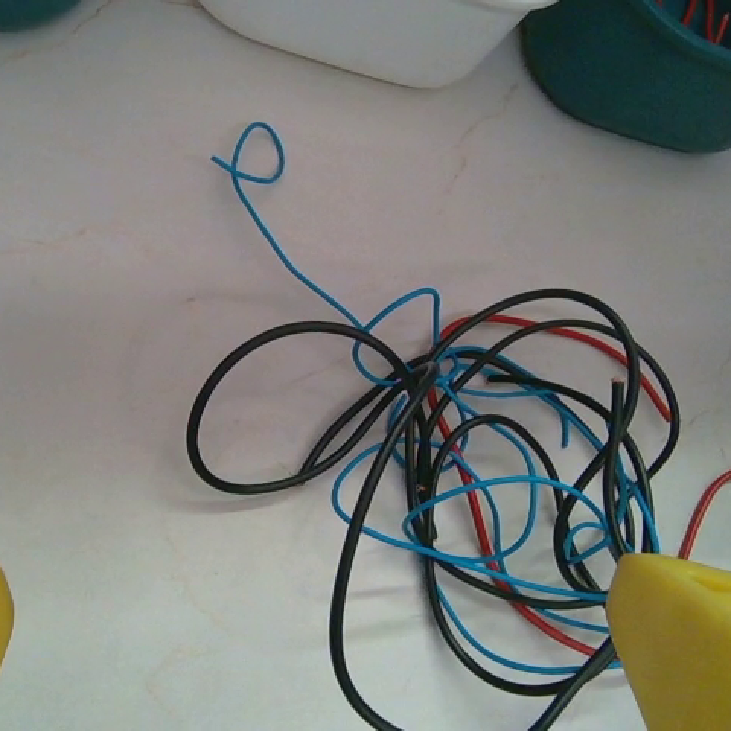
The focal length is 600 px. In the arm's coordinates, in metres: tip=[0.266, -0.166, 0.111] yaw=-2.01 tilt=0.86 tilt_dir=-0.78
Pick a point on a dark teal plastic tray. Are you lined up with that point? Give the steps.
Dark teal plastic tray: at (637, 75)
Going straight down, the gripper lands at: (193, 584)
Offset right in the picture ≈ 0.177 m
Offset up in the picture ≈ 0.209 m
Picture right, in the arm's axes = (cos(yaw), sin(yaw)) = (cos(-2.01), sin(-2.01)) = (-0.425, -0.905)
Picture up, in the arm's axes = (-sin(yaw), cos(yaw)) = (0.905, -0.425)
Move = offset right × picture right + offset up × picture up = 0.177 × (-0.425, -0.905) + 0.209 × (0.905, -0.425) = (0.114, -0.249) m
Goal = tip + move = (0.266, -0.166) + (0.114, -0.249) = (0.380, -0.415) m
Distance to move = √(0.114² + (-0.249)²) = 0.274 m
Lined up (within 0.02 m)? 0.274 ≥ 0.02, so no
